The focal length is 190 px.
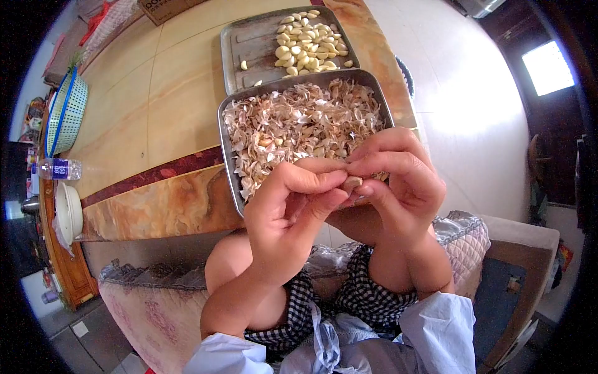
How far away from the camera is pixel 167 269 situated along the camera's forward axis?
54.9 cm

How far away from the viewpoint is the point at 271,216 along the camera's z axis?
0.400ft

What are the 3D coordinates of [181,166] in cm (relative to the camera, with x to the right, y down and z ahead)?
(-21.0, -3.2, 30.0)

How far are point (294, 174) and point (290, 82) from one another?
22.0cm

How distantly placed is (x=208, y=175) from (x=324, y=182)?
256mm

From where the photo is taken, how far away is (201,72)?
29.9 centimetres

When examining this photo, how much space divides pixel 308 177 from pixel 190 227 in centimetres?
29.3

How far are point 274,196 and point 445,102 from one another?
113.8 cm

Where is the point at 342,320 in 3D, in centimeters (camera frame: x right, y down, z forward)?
(9.5, 29.0, 32.7)

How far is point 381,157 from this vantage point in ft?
0.354

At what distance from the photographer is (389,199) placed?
12.3 cm

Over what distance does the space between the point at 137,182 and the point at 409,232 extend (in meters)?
0.460

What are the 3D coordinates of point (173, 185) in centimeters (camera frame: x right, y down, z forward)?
(-22.9, 0.1, 30.0)

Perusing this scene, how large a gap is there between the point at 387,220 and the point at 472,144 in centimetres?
116.2

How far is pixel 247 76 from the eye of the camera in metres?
0.293

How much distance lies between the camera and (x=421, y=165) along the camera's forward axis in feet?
0.347

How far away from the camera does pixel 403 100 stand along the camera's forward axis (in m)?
0.299

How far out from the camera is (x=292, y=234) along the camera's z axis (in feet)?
0.414
